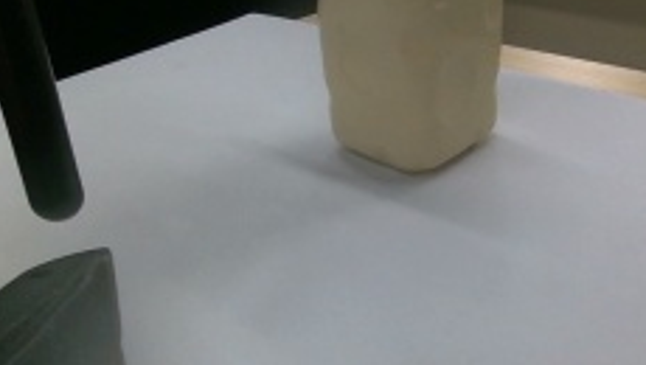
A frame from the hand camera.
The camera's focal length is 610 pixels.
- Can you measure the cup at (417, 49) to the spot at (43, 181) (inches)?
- Straight line: 7.2in.
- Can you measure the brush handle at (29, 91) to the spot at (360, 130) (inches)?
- Straight line: 7.9in.
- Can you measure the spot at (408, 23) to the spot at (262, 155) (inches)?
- Straight line: 5.3in.
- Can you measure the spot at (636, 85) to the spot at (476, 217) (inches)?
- Straight line: 9.8in.
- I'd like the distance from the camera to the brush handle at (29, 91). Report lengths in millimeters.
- I'd estimate 179mm.
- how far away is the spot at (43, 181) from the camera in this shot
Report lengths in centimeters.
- 19.0cm.
